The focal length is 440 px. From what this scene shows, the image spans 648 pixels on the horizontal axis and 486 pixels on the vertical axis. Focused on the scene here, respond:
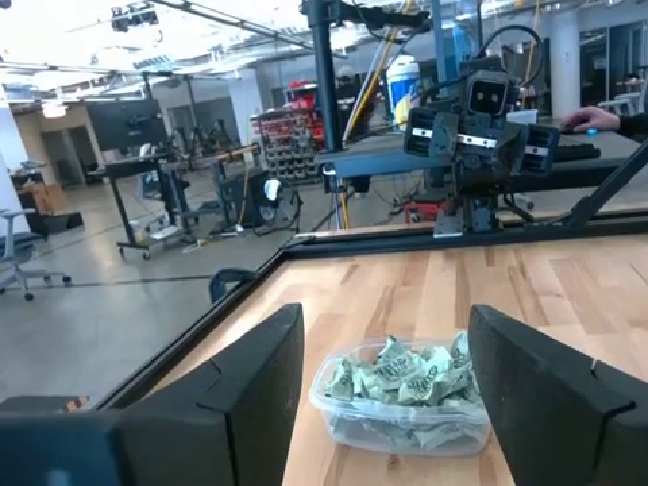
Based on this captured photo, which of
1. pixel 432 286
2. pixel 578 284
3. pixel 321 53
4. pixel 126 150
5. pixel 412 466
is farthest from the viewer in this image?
pixel 126 150

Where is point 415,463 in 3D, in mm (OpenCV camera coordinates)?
(56, 135, 262)

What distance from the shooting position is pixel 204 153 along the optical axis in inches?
152.57

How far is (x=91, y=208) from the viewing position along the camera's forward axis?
4.635 m

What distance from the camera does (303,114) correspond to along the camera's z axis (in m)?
3.539

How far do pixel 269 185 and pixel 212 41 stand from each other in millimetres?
1486

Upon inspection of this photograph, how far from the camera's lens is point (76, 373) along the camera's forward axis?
6.660 ft

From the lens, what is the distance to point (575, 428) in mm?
62

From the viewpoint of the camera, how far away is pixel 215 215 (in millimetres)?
3863

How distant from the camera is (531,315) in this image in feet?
1.208

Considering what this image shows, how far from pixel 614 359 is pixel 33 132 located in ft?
16.518

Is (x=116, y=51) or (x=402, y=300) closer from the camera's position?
(x=402, y=300)

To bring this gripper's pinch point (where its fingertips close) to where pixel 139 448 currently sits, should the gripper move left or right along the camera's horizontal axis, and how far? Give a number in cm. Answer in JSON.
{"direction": "left", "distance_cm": 3.2}

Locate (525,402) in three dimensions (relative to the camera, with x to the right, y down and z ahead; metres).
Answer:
(0.036, 0.029, 0.076)

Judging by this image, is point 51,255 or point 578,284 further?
point 51,255

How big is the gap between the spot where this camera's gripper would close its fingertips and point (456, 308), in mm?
317

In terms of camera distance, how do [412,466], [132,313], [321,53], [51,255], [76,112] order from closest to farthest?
1. [412,466]
2. [321,53]
3. [132,313]
4. [51,255]
5. [76,112]

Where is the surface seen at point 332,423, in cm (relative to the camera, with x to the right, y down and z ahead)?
(0.6, 12.6, 30.5)

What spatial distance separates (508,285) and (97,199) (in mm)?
4967

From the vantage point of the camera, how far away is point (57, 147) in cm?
432.5

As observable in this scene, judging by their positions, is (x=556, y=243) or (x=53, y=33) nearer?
(x=556, y=243)

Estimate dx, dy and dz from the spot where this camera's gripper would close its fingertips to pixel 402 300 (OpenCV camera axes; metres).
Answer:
(0.065, 0.038, 0.332)

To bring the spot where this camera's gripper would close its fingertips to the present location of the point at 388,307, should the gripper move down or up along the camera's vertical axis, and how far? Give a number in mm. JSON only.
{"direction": "down", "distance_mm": 44}

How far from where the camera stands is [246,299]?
1.702ft

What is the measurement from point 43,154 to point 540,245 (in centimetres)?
484.9

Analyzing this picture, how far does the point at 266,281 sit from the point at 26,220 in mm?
4313

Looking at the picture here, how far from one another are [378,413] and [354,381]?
36 millimetres
